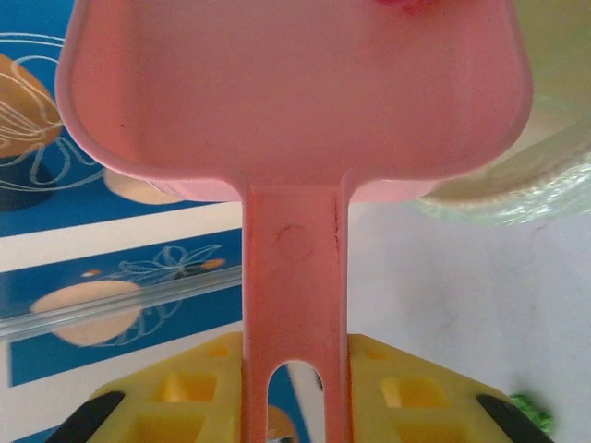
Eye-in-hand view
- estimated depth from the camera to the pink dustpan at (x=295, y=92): 5.0 inches.
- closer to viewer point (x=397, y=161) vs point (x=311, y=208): Point (x=311, y=208).
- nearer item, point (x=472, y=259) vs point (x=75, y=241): Point (x=472, y=259).
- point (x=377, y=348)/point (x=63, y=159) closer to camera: Point (x=377, y=348).
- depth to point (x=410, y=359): 3.0 inches.
